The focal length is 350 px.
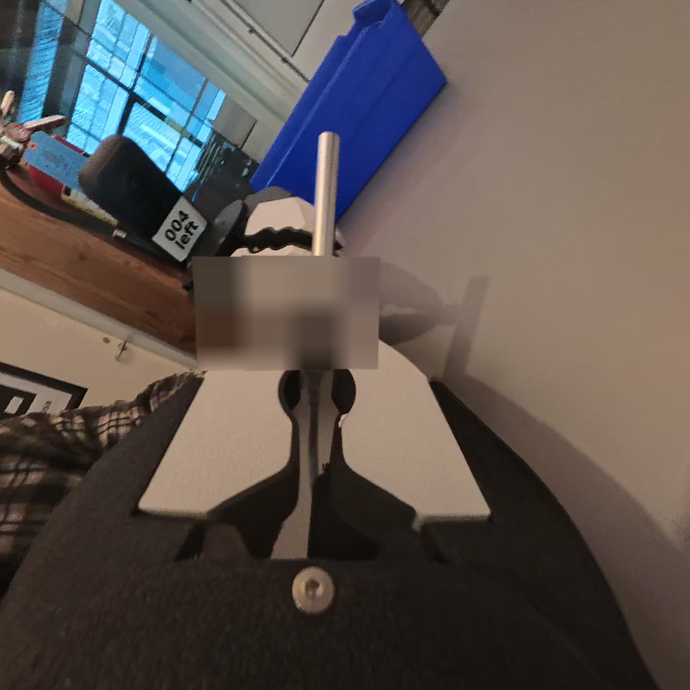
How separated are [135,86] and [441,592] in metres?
5.431

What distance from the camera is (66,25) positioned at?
3.241m

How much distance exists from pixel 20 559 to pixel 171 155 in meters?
5.072

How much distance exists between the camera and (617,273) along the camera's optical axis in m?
0.169

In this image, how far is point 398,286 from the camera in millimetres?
298

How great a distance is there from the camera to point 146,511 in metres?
0.060

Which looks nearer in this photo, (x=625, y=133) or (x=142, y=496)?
(x=142, y=496)

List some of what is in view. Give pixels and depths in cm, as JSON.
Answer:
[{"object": "slim silver metal hub", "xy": [326, 193], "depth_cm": 13.3}, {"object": "pale grey tabletop", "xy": [576, 202], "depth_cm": 20.2}]

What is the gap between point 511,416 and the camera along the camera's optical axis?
175 mm

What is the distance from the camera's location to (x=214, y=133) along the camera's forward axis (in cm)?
422.8

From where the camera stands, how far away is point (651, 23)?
0.219m

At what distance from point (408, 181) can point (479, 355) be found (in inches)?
9.43

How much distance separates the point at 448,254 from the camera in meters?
0.266

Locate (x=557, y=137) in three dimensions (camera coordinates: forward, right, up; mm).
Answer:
(235, 133, 131)

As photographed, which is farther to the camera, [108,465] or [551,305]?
[551,305]

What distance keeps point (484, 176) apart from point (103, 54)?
531.7 cm

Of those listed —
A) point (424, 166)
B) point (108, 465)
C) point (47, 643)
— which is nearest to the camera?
point (47, 643)

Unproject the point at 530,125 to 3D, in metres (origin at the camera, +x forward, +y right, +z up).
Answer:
(0.260, 0.129, 0.154)
